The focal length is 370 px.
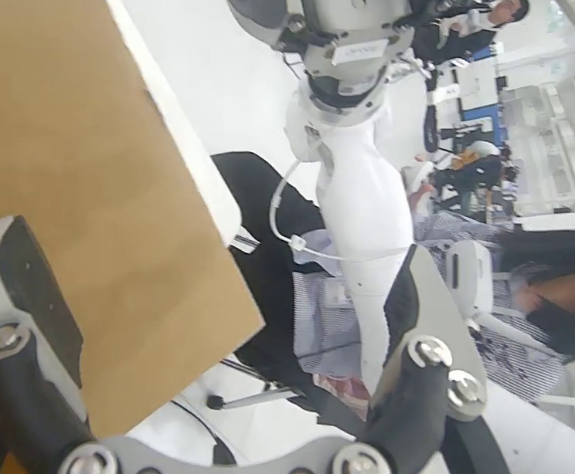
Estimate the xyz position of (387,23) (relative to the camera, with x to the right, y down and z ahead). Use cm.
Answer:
(6.2, -13.3, 23.4)

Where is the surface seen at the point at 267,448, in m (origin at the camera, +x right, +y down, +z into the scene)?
(-0.089, 0.937, 1.640)

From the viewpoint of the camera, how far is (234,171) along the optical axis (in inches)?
33.76

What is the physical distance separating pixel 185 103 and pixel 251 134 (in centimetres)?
44.0

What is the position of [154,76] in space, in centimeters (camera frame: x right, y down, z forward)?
(-16.8, -20.6, 44.8)

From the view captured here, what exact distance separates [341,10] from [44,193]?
0.205 m

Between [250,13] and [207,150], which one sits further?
[207,150]

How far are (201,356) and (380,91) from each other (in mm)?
248

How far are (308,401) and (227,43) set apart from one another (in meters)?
1.526

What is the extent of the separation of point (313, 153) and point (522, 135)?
5799mm

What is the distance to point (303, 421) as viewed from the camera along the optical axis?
1921 mm

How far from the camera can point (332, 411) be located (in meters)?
0.852

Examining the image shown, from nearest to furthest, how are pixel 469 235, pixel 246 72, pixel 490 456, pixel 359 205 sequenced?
pixel 490 456, pixel 359 205, pixel 469 235, pixel 246 72

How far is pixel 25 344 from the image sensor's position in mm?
66

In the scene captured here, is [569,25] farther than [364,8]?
Yes

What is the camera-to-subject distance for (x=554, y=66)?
5.132m

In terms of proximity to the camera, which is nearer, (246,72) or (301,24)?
(301,24)

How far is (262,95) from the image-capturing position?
1879 mm

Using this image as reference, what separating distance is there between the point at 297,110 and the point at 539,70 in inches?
246.65

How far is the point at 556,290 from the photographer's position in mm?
668

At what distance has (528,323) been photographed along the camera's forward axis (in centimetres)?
68.8

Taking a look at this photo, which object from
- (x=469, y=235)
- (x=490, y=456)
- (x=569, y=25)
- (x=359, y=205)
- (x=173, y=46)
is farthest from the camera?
(x=569, y=25)

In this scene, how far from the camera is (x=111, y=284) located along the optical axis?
0.195m
